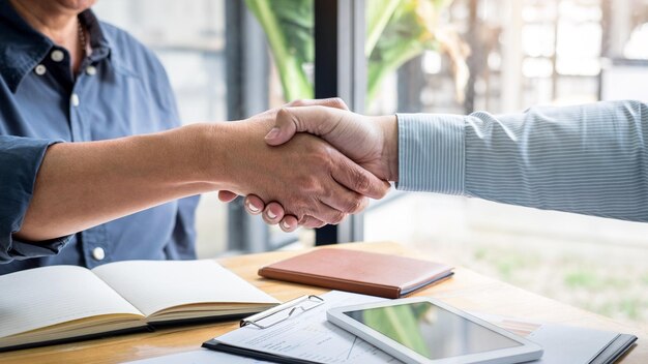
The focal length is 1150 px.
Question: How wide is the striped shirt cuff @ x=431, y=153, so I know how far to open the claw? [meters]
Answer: 0.074 m

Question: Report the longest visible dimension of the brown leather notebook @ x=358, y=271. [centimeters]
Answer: 20.8 cm

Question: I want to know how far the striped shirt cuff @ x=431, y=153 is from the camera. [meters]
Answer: 1.308 m

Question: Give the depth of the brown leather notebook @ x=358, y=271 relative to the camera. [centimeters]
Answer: 126.3 cm

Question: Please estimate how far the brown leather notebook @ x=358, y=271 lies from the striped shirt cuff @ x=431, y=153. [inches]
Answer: 6.3 in

